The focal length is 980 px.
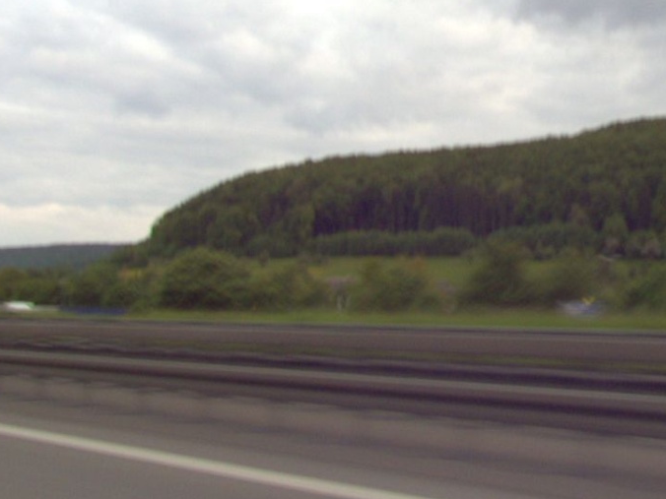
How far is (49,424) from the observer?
1254cm

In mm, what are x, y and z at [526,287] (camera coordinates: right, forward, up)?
(15743, 78117, -2988)

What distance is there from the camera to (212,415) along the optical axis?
1312cm

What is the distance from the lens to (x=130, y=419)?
508 inches

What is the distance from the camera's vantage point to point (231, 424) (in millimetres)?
12194

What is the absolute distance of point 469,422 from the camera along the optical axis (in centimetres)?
820

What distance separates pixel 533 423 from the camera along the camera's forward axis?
25.4 feet

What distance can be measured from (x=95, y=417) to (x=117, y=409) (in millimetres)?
834

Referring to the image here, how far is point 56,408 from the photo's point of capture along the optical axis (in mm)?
14439

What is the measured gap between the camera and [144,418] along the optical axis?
13130 millimetres

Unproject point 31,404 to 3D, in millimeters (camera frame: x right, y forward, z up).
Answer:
(-4424, 15057, -2241)

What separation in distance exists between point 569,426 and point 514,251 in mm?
72026

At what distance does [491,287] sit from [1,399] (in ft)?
212

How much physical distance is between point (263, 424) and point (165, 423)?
1.17m

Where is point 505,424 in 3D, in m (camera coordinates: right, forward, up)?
(1.43, 7.94, -1.40)

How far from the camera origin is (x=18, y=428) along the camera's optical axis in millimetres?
12206
